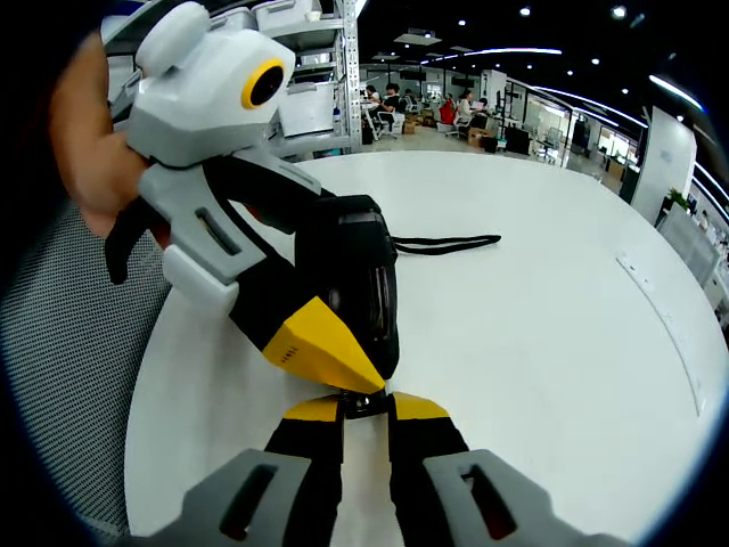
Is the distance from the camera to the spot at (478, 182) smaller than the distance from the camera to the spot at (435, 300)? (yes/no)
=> no
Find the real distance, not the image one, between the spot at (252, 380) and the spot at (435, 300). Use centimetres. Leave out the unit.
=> 13.8
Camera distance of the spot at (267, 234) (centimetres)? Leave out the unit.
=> 25.5
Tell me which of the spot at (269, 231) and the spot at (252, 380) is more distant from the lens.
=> spot at (269, 231)
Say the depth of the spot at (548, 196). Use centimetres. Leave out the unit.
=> 33.5
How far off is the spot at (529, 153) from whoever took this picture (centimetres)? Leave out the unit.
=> 338.4
